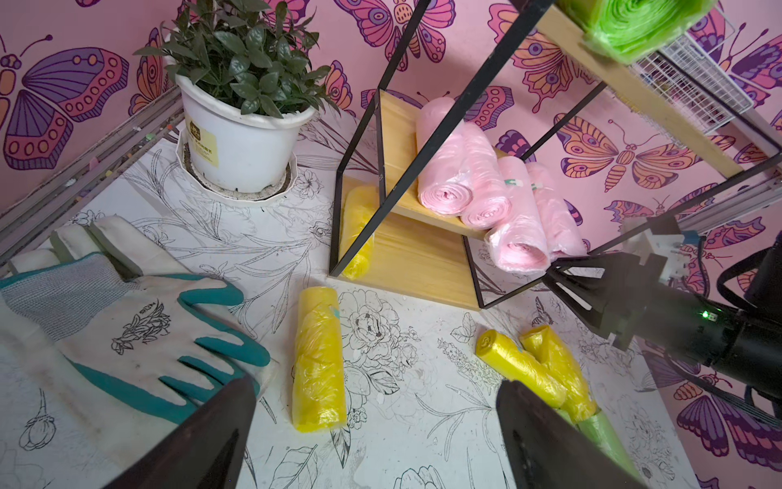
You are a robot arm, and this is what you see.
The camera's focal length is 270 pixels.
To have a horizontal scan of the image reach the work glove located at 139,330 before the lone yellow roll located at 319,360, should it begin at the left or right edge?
Left.

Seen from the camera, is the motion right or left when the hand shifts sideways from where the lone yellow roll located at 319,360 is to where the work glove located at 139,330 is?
Left.

